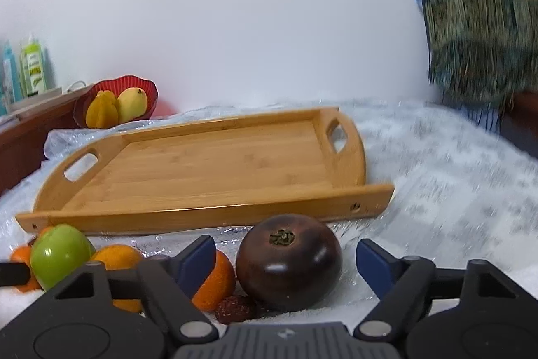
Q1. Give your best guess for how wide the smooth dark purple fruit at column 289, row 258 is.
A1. 59 mm

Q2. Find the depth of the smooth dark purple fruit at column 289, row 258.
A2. 158 mm

